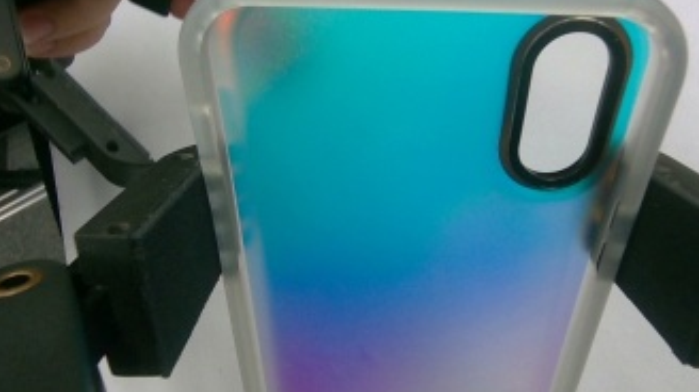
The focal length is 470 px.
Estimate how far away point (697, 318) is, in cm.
6.2
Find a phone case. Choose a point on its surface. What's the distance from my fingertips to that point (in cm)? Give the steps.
Where the fingertips would meet: at (410, 203), depth ≈ 11.2 cm
Phone case: at (403, 241), depth ≈ 8.2 cm
Forward = object depth - fingertip depth = 8.2 - 11.2 = -3.0 cm
Right of the fingertips ≈ -0.4 cm
Down from the fingertips ≈ 0.5 cm
Total distance = sqrt(forward^2 + right^2 + down^2) = sqrt((-3.0)^2 + (-0.4)^2 + 0.5^2) = 3.1 cm
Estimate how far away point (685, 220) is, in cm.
6.7
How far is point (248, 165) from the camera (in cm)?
7.5
